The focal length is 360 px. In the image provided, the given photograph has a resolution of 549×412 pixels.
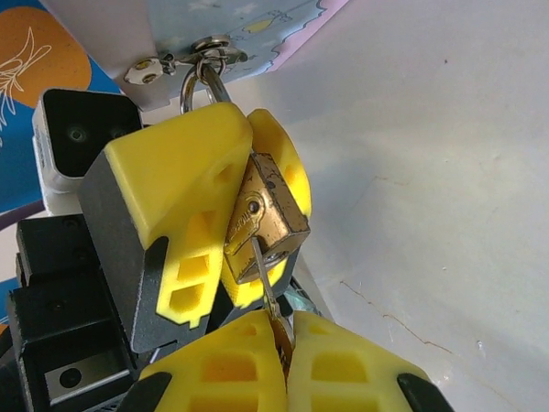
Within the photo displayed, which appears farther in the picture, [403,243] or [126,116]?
[126,116]

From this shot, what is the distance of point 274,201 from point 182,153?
1.02 inches

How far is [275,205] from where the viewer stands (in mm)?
89

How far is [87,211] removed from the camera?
113mm

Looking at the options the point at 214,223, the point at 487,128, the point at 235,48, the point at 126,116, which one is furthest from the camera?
the point at 126,116

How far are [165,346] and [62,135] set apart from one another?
101 millimetres

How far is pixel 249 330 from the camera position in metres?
0.08

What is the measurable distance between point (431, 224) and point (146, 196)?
81 millimetres

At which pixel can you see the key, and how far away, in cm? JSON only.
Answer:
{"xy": [261, 269], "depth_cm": 9.2}

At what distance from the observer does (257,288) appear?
0.12m

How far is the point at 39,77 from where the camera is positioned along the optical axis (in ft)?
2.03

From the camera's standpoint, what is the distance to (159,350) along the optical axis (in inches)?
4.22

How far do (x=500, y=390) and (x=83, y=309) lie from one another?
0.435 ft

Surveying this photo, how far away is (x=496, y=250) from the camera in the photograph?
0.280ft

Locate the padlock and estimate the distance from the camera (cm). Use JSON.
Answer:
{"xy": [269, 212], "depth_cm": 9.0}

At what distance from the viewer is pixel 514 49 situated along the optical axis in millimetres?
63

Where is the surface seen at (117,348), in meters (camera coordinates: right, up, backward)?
(-0.054, -0.049, -0.124)

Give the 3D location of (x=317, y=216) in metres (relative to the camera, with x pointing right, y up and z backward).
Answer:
(0.026, -0.006, -0.214)

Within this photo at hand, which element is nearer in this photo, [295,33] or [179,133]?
[179,133]
